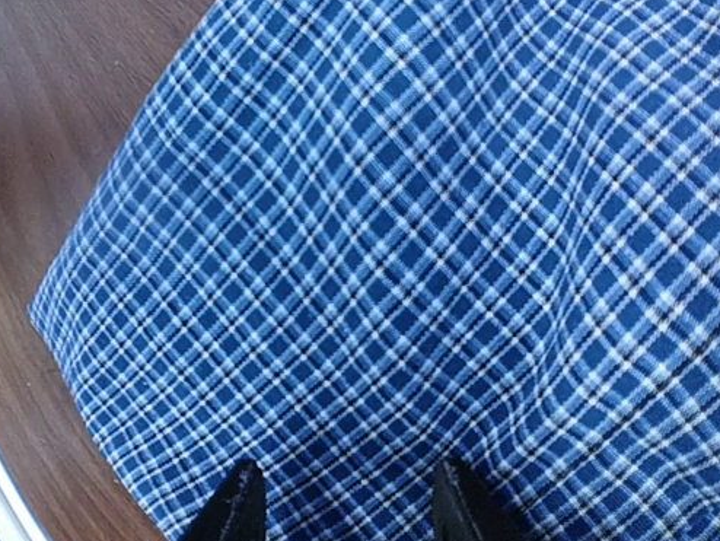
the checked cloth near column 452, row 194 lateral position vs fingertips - 1.9 cm right
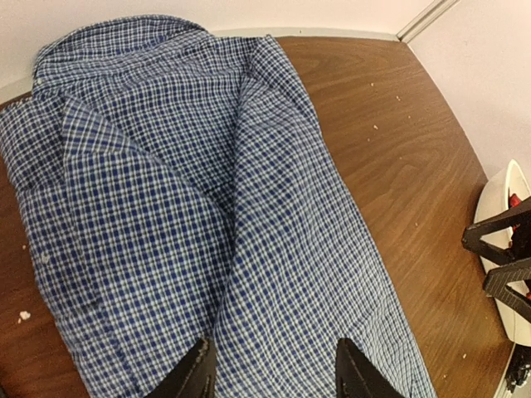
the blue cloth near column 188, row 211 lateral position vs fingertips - 5.7 cm left
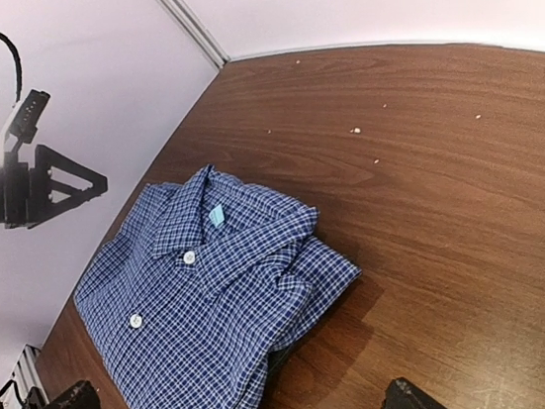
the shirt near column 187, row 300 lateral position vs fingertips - 4.5 cm left
